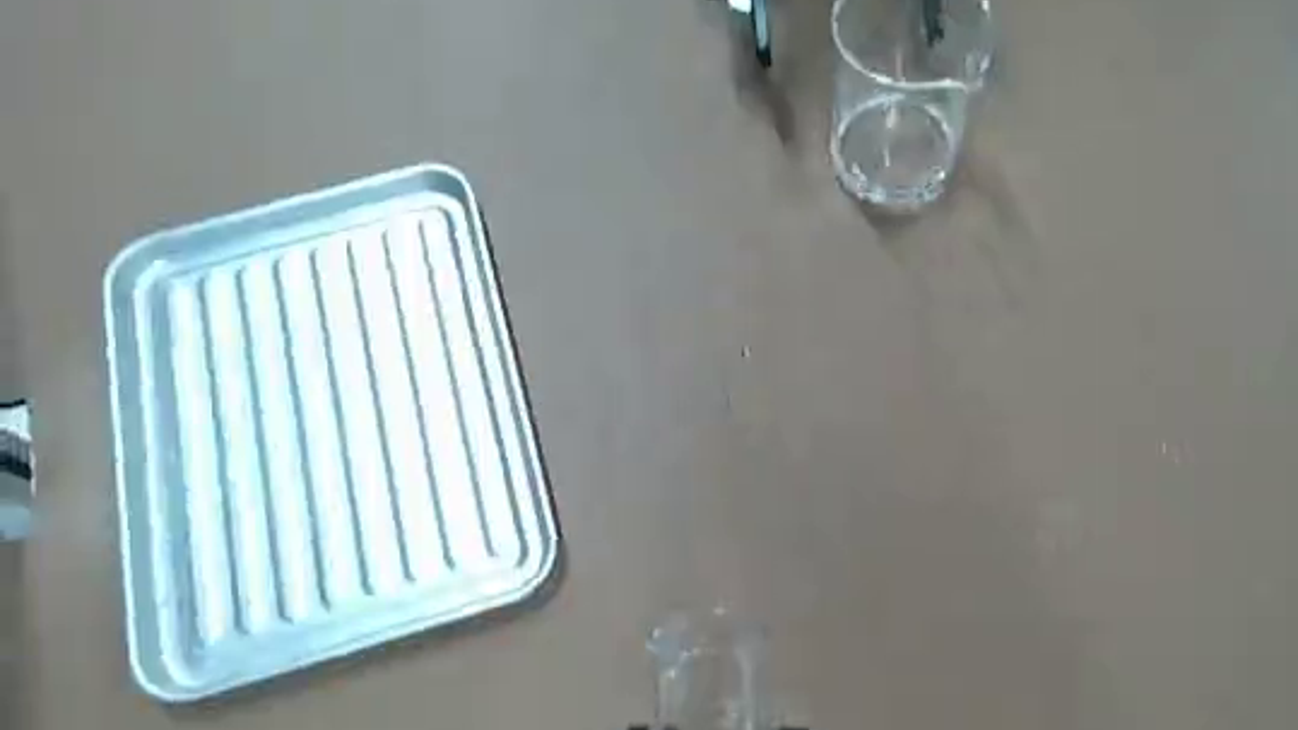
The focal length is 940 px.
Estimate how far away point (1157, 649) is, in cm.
42.8
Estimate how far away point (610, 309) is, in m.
0.493
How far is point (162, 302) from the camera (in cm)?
49.1
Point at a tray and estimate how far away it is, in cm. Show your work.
Pixel: (333, 497)
Opposite edges: (119, 480), (520, 378)
Apparent size = sqrt((520 - 119)**2 + (480 - 378)**2) = 414 px
True size ~ 20.1 cm
Distance = focal length * true size / apparent size = 940 * 20.1 / 414 = 45.6 cm
